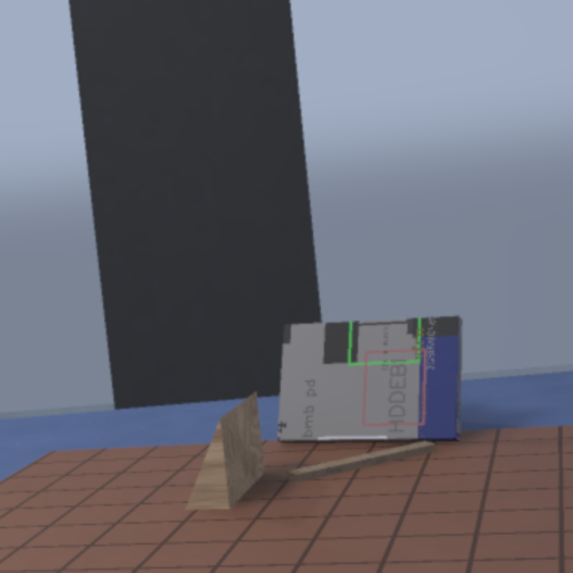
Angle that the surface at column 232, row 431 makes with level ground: 90°
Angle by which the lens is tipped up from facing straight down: 85°
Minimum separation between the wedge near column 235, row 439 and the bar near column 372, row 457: 1.8 cm
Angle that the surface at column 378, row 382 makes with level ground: 66°
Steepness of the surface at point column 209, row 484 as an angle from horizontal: 90°
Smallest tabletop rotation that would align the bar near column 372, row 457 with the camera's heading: 63°
